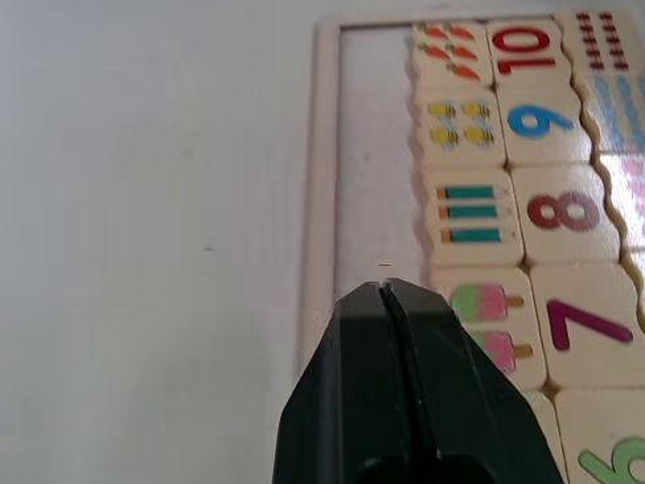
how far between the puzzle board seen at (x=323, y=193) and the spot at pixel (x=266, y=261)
29mm.
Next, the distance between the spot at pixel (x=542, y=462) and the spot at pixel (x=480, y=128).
135mm.
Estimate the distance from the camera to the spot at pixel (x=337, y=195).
171mm.
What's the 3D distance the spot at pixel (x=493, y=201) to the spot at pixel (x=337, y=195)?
49mm.
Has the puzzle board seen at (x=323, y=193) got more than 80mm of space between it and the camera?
Yep.
